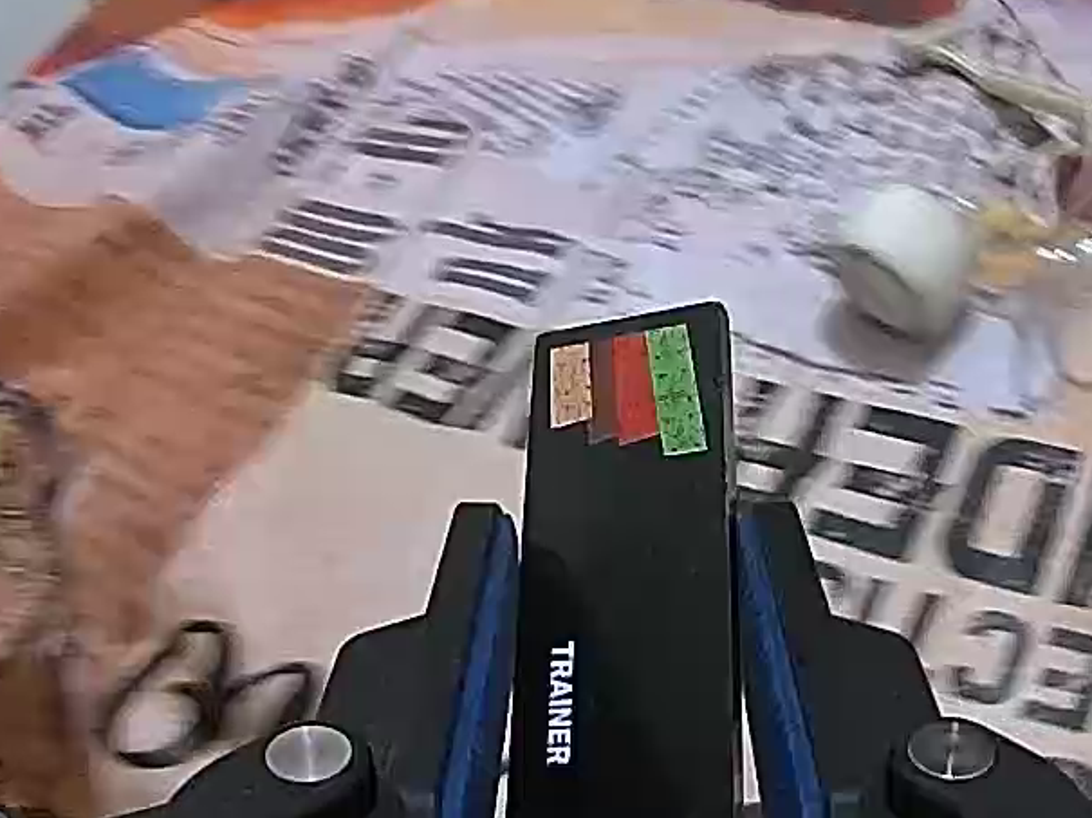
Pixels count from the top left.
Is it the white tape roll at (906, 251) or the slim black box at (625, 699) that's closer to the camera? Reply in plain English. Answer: Going with the slim black box.
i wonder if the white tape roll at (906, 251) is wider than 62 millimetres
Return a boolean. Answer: False
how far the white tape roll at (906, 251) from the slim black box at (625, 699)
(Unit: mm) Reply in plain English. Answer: That's roughly 187 millimetres.
